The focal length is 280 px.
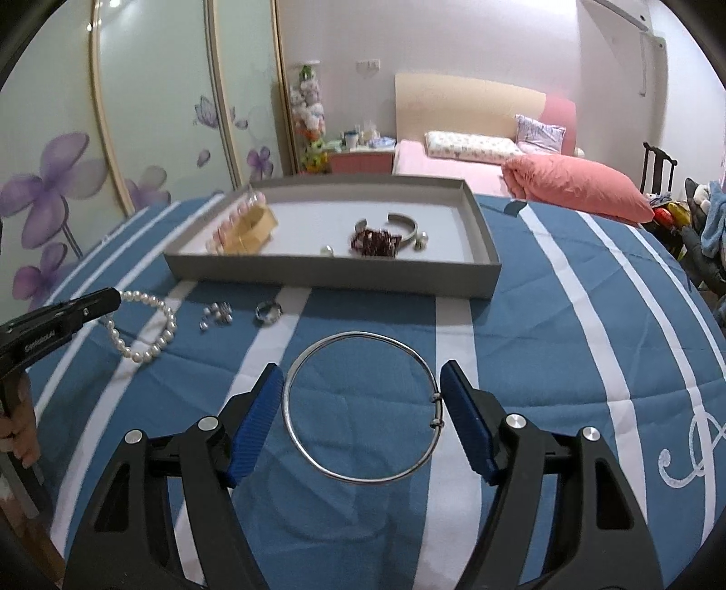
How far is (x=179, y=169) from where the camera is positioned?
1.020m

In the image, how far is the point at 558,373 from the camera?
154 millimetres

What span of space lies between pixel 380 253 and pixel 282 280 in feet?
0.305

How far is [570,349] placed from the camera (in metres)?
0.167

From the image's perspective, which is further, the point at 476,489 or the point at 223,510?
the point at 476,489

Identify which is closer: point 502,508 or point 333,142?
point 502,508

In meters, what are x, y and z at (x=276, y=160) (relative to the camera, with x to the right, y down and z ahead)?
(-0.664, -1.028, 1.904)

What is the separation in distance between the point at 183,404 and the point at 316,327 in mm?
115

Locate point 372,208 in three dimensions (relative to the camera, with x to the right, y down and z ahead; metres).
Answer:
(0.013, -0.111, 0.351)

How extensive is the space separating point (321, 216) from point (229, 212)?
139mm

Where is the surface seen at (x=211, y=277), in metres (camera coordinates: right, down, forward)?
(-0.151, -0.017, 0.252)

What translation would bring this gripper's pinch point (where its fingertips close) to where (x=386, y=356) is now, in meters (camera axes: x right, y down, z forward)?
(0.015, 0.004, 0.052)

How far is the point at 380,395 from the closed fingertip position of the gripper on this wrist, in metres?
0.040

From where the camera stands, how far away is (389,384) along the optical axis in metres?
0.166

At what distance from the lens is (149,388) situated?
0.162 m

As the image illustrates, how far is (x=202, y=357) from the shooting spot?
0.608ft

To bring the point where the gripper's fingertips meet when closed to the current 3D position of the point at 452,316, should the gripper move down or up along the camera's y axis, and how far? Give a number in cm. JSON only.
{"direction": "up", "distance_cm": 2.0}

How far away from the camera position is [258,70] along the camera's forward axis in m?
1.377

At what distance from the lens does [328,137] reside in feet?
6.631

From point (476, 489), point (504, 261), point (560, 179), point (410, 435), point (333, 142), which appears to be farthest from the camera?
point (333, 142)

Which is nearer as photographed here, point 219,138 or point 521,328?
point 521,328

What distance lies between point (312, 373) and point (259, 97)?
204.5cm

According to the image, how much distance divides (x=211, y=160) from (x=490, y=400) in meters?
1.627

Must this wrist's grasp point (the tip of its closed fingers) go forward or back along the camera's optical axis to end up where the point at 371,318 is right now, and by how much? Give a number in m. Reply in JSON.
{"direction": "forward", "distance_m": 0.078}

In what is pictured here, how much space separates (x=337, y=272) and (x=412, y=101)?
206.3 cm

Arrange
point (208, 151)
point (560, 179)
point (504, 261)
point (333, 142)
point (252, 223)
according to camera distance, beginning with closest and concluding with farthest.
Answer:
point (504, 261), point (252, 223), point (560, 179), point (208, 151), point (333, 142)

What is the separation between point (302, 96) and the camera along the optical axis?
1.650 meters
